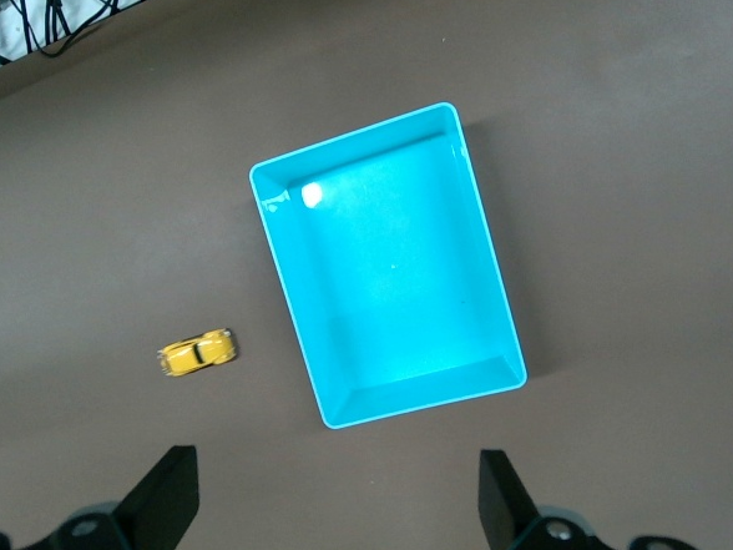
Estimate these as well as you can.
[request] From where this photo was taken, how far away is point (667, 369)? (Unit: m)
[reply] About 0.586 m.
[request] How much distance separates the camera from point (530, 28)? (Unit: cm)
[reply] About 57.5 cm.
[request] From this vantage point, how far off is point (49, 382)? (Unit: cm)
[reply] About 73.0 cm.
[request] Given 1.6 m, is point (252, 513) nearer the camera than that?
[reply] Yes.
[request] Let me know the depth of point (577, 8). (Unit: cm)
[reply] About 56.4 cm.
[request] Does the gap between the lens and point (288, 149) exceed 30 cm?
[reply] Yes.
